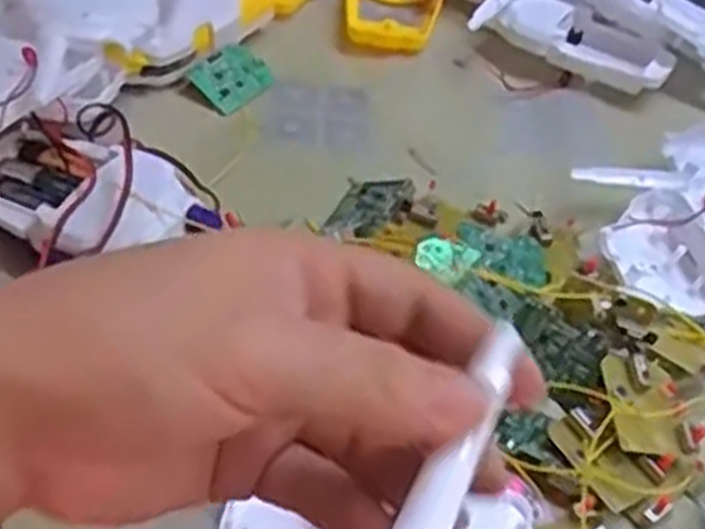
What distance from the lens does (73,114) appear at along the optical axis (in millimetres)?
471

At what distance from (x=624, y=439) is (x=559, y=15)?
0.289 meters

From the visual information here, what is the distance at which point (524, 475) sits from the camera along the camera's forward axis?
377 mm

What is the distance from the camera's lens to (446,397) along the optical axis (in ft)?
0.715

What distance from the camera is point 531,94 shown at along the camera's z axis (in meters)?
0.558

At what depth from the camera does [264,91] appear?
54.7cm

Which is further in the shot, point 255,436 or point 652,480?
point 652,480

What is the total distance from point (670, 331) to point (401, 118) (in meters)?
0.196

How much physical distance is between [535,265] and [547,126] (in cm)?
12.0

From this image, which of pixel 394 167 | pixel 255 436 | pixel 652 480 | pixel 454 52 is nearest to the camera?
pixel 255 436

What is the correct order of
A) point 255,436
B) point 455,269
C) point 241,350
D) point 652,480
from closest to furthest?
point 241,350 → point 255,436 → point 652,480 → point 455,269

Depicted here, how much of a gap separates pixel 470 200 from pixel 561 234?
0.052m

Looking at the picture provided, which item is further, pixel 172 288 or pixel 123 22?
pixel 123 22

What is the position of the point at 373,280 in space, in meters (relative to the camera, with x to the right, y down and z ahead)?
(0.005, 0.004, 0.243)

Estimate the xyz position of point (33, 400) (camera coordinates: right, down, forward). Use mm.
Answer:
(-65, 28, 203)

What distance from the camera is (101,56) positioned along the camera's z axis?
47.2 centimetres

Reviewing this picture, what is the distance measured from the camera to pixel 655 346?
424mm

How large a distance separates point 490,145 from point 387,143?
0.187 ft

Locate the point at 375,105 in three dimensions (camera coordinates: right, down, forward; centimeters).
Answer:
(1.3, -9.0, 54.9)

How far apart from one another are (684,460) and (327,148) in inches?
9.44

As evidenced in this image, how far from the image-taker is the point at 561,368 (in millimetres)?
413

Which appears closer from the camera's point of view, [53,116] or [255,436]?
[255,436]

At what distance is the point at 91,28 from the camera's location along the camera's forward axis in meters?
0.470
